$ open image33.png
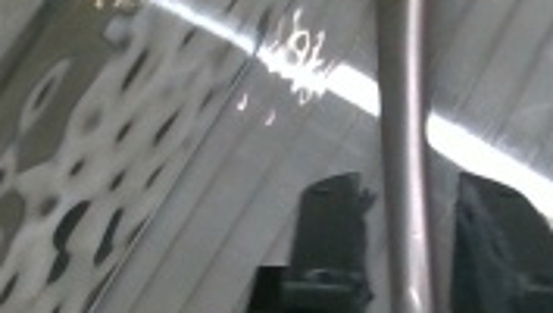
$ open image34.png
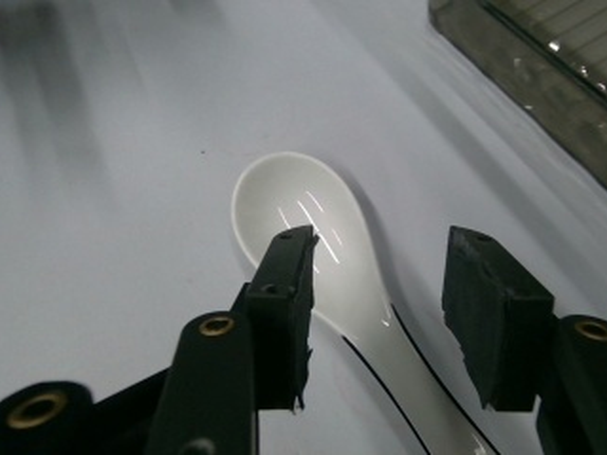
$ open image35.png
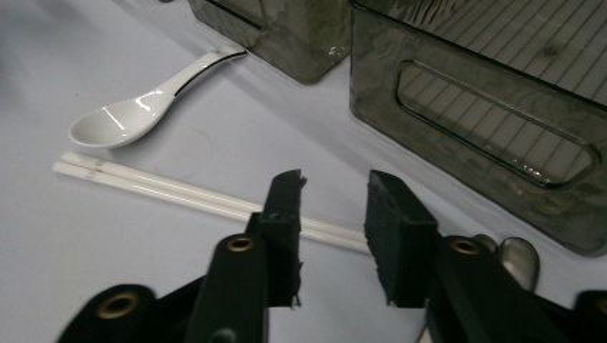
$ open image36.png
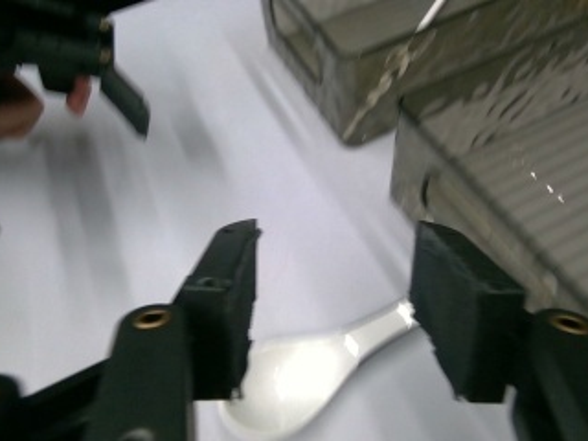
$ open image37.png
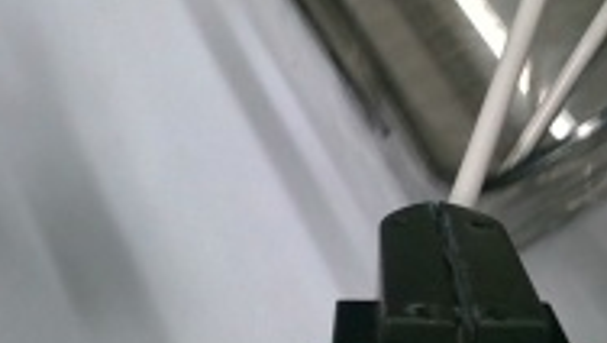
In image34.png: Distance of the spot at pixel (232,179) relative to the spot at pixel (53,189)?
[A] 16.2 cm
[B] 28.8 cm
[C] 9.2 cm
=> C
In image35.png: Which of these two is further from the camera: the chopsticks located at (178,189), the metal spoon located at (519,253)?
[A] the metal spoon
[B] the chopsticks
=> B
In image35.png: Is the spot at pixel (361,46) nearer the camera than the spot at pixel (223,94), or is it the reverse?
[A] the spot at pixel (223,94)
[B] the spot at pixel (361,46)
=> B
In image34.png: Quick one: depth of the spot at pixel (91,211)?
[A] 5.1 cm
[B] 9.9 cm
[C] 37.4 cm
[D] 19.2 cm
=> D
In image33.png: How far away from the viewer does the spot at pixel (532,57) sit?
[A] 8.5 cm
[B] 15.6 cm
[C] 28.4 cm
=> B
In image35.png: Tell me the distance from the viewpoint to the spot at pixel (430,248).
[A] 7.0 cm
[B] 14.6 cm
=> A
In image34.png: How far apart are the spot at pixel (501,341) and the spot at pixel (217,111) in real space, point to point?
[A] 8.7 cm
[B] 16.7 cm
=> B
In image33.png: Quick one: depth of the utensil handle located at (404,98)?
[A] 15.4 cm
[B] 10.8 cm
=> A
